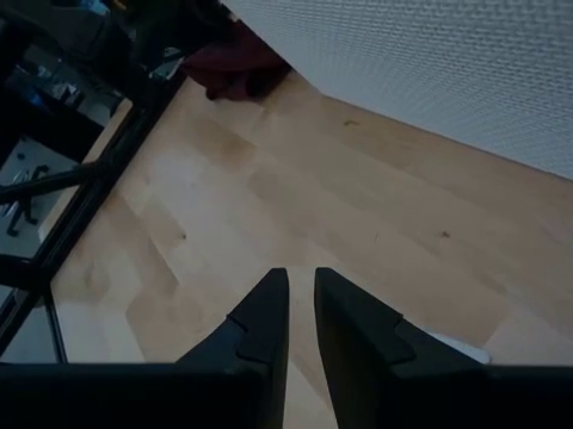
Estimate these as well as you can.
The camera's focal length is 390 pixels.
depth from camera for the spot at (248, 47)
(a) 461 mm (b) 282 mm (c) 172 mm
(a)
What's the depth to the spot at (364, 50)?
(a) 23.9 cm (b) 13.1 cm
(a)
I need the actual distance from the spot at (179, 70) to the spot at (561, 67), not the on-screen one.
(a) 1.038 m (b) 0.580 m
(b)
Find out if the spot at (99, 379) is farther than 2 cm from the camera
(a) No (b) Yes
(b)
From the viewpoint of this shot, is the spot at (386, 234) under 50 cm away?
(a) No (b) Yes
(b)
